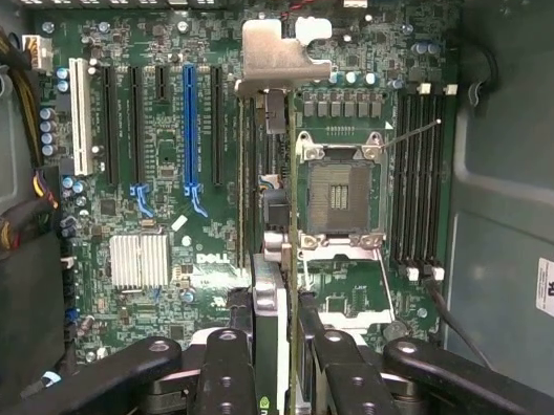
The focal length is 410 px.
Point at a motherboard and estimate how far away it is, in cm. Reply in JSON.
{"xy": [171, 164], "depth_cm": 32.1}
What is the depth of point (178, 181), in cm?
32.3
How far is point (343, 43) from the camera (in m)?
0.312
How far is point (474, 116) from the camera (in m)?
0.305
